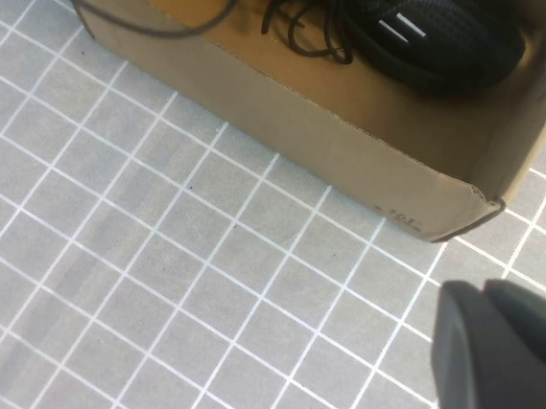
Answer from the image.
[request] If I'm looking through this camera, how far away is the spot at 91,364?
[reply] 41.4 centimeters.
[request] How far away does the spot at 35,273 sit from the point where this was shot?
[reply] 42.8 centimeters.
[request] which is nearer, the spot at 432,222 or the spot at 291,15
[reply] The spot at 432,222.
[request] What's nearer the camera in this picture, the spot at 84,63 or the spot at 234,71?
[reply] The spot at 234,71.
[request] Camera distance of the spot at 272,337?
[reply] 42.3 centimeters.
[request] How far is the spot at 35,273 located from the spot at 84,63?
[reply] 17.3 centimeters.
